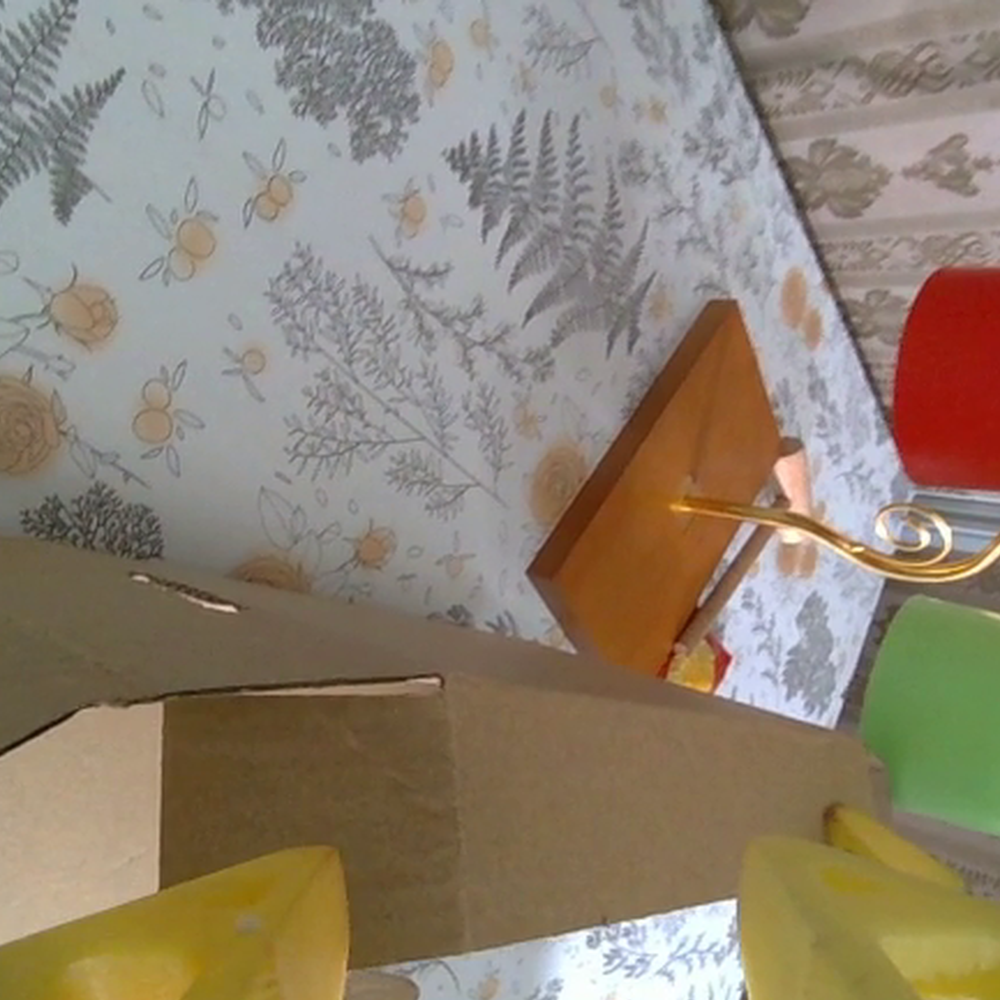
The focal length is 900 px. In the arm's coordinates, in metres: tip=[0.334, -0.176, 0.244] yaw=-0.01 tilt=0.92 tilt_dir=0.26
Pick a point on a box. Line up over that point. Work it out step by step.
Box: at (474, 797)
Going straight down, the gripper lands at: (305, 776)
Error right in the picture ~ 0.024 m
Error up in the picture ~ -0.011 m
Picture right, in the arm's axes = (cos(yaw), sin(yaw)) = (cos(-0.01), sin(-0.01)) = (1.000, -0.010)
Picture up, in the arm's axes = (-sin(yaw), cos(yaw)) = (0.010, 1.000)
Move = error right * picture right + error up * picture up = 0.024 * (1.000, -0.010) + (-0.011) * (0.010, 1.000) = (0.024, -0.011) m
New position = tip + move = (0.334, -0.176) + (0.024, -0.011) = (0.358, -0.187) m
Length of the move = sqrt(0.024**2 + (-0.011)**2) = 0.026 m
Already lined up (within 0.02 m)? 0.026 >= 0.02, so no
